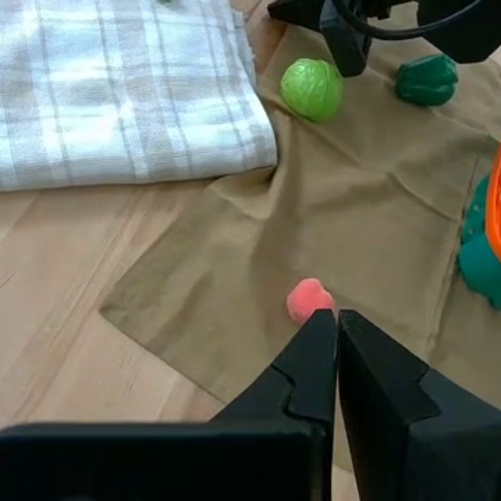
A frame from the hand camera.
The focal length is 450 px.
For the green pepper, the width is six centimetres.
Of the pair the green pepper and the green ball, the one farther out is the green pepper.
